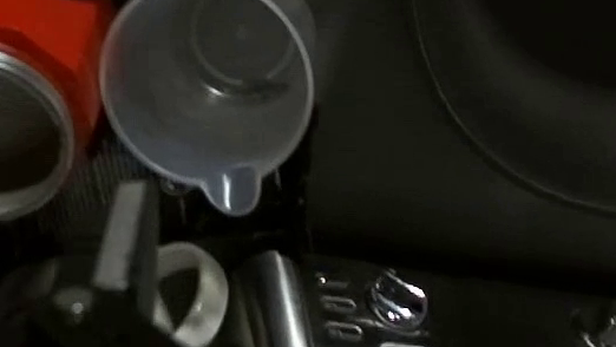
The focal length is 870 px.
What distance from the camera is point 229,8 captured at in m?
0.36

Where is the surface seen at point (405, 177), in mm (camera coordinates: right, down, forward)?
(52, 2, 477)

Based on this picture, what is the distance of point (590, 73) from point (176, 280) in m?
0.23

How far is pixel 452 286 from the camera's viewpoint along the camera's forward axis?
464 mm

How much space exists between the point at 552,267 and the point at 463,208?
0.07 m

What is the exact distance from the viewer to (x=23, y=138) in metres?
0.31

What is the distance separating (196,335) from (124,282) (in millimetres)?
298

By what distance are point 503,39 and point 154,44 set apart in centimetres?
17.9

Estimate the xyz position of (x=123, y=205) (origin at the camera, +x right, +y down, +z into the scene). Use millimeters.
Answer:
(-31, 5, 144)

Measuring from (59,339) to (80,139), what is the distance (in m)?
0.21

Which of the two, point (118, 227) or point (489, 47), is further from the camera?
point (489, 47)

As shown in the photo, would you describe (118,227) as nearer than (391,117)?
Yes

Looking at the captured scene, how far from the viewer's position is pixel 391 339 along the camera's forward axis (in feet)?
1.42

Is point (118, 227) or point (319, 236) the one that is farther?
point (319, 236)

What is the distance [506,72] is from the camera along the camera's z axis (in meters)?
0.43

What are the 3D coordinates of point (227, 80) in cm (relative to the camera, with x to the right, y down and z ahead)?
(-3.6, -4.1, 37.8)

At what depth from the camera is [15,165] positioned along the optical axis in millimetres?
319

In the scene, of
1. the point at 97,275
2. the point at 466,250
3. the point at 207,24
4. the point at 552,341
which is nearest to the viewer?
the point at 97,275

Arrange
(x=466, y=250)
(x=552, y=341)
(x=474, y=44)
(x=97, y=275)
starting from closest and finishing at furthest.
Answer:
1. (x=97, y=275)
2. (x=474, y=44)
3. (x=552, y=341)
4. (x=466, y=250)

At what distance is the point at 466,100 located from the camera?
39.0cm

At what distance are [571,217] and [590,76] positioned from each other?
9.3 centimetres

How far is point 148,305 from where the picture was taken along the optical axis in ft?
0.42

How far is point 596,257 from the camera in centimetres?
52.8
